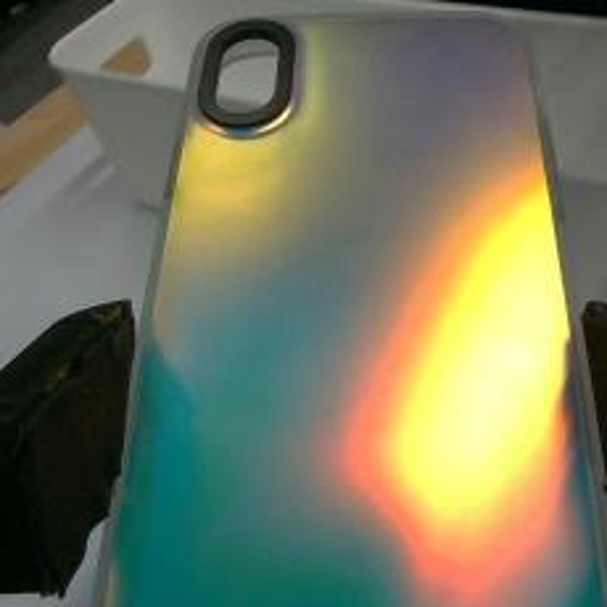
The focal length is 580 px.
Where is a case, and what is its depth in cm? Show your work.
Position in the image: (362, 328)
Endpoints: (146, 324), (571, 324)
Span in the image = 571 − 146 = 425 px
Physical span ≈ 6.3 cm
Distance from the camera = focal length × physical span ÷ span in the image = 580 × 6.3 ÷ 425 = 8.6 cm
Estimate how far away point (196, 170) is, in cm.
9.8
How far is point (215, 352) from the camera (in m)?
0.085
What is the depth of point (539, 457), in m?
0.076
